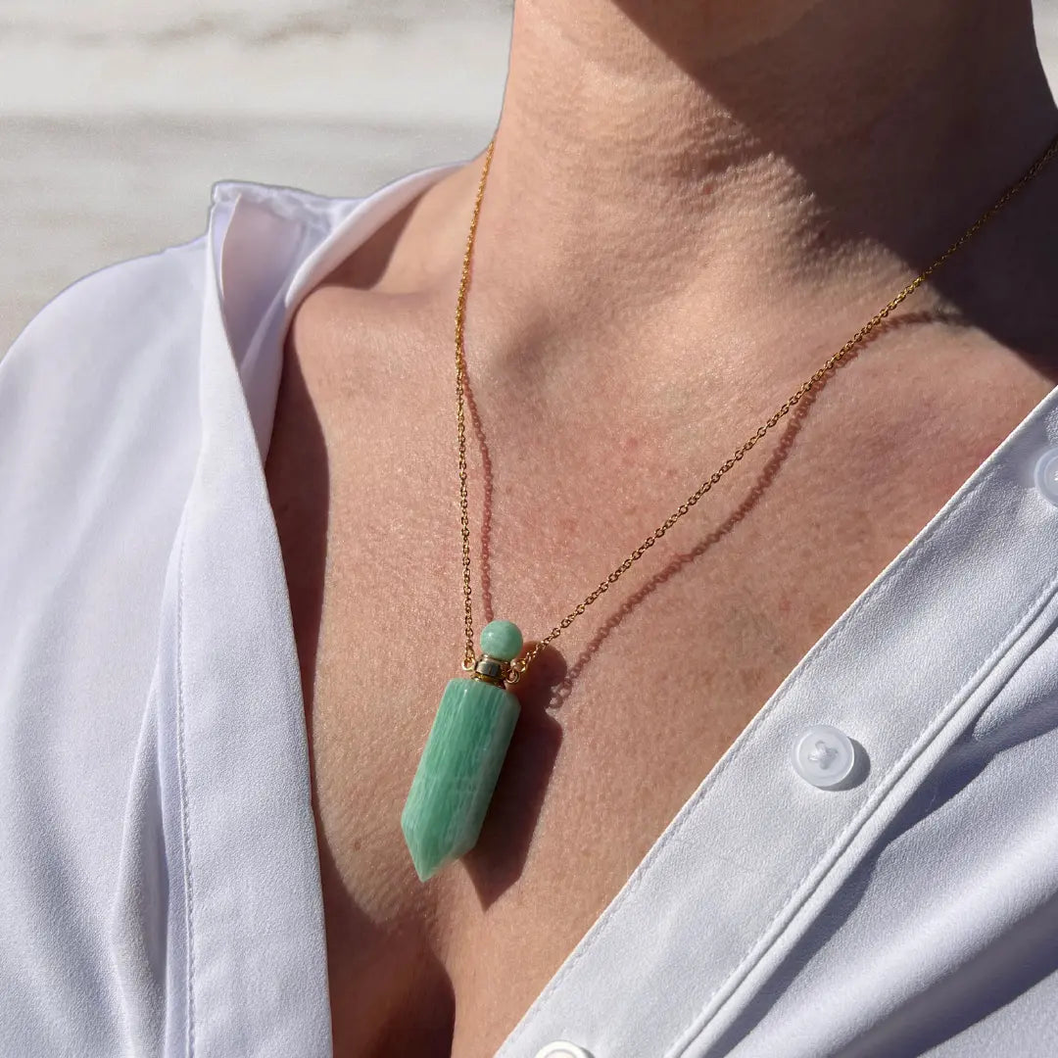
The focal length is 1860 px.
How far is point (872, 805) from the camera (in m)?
0.322
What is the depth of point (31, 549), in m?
0.403
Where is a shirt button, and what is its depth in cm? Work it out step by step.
Pixel: (823, 755)
Edges: (793, 745), (851, 765)
Size in the image = √((851 − 793)² + (765 − 745)²) = 61 px
True size ≈ 1.1 cm
Depth = focal length × true size / size in the image = 1860 × 1.1 / 61 = 33.5 cm
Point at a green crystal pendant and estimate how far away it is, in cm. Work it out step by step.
Pixel: (463, 756)
Edges: (421, 880), (507, 621)
Size in the image = √((507 − 421)² + (880 − 621)²) = 273 px
True size ≈ 5.0 cm
Depth = focal length × true size / size in the image = 1860 × 5.0 / 273 = 34.1 cm
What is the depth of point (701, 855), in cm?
32.7
